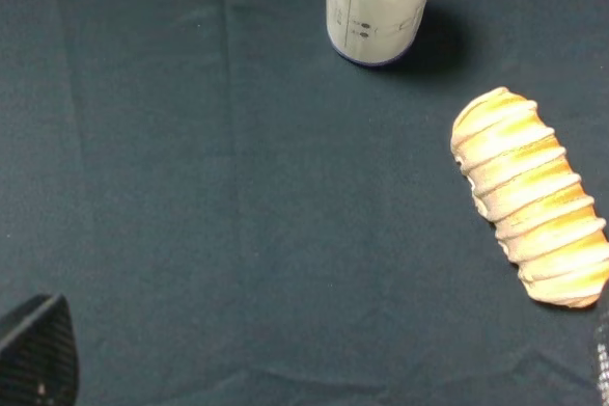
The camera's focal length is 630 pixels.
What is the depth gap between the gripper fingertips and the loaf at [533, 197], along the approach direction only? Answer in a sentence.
The along-axis distance from the fingertips to the loaf at [533, 197] works out to 247 millimetres.
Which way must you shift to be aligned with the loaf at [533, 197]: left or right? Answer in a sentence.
The loaf at [533, 197] is positioned to the gripper's right.
